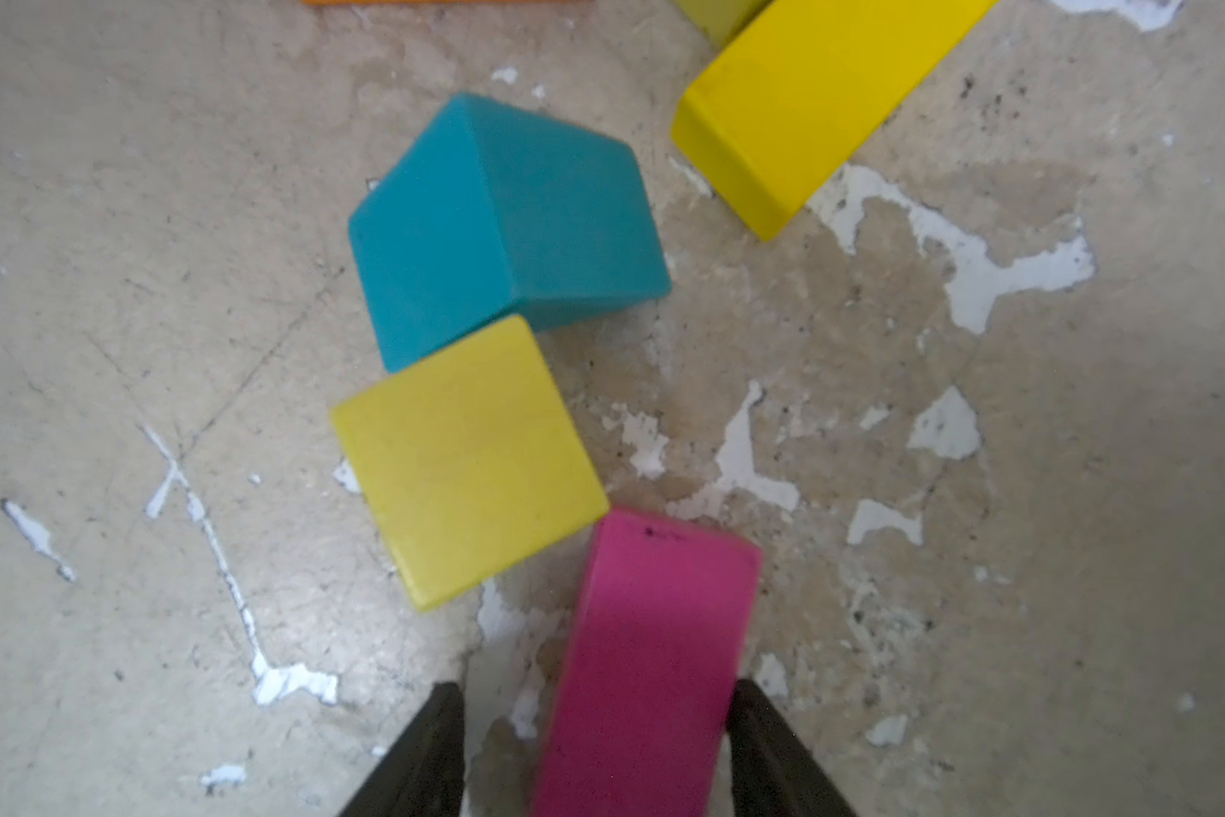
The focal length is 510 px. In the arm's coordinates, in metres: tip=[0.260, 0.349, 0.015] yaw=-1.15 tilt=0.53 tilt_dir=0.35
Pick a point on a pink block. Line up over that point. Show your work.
Pink block: at (668, 590)
Where the gripper would land: (589, 713)
Gap right in the image ≈ 0.013 m
Gap up in the image ≈ 0.024 m
Image right, in the arm's axes = (cos(yaw), sin(yaw)) = (cos(-1.15), sin(-1.15)) = (0.408, -0.913)
Image up, in the arm's axes = (-sin(yaw), cos(yaw)) = (0.913, 0.408)
Move = gap right × image right + gap up × image up = 0.013 × (0.408, -0.913) + 0.024 × (0.913, 0.408) = (0.027, -0.002) m
New position = tip + move = (0.260, 0.349) + (0.027, -0.002) = (0.287, 0.347) m
Distance to move = √(0.027² + (-0.002)²) = 0.027 m
Lined up to begin with (within 0.02 m)? 0.027 ≥ 0.02, so no
